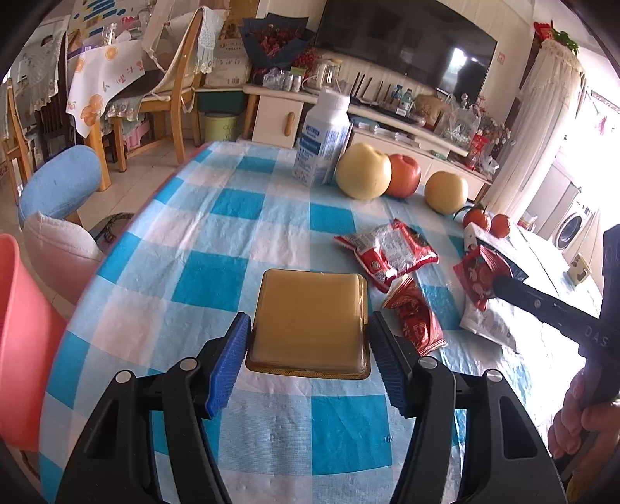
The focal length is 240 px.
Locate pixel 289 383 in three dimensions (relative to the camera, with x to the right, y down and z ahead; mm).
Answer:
(-15, 84, 142)

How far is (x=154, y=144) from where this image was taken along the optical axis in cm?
126.1

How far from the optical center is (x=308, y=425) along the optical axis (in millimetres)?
123

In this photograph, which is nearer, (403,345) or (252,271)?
(403,345)

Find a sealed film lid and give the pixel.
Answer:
(310,318)

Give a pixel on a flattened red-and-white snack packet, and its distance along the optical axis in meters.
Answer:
(387,251), 0.234 meters

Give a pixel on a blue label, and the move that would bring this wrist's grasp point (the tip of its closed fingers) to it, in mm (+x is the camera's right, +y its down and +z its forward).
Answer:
(310, 143), offset (-1, -183, 158)

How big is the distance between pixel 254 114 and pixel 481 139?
1503mm

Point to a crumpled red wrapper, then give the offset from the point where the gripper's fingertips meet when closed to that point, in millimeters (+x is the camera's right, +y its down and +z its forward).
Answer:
(417,318), offset (85, 15, 45)

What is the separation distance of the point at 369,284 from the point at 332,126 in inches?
7.69

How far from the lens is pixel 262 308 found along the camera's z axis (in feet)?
0.40

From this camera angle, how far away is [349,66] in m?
1.15

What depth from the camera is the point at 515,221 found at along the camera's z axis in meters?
1.39

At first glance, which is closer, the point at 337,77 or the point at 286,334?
the point at 286,334

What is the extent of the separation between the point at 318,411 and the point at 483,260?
0.16 metres

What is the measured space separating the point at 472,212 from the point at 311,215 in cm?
29.8

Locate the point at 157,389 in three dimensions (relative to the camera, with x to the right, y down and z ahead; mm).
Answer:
(-54, 46, 61)

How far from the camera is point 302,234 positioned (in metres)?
0.25

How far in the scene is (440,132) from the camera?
4.174 feet

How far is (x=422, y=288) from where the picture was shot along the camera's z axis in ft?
0.77

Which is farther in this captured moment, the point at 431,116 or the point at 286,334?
the point at 431,116
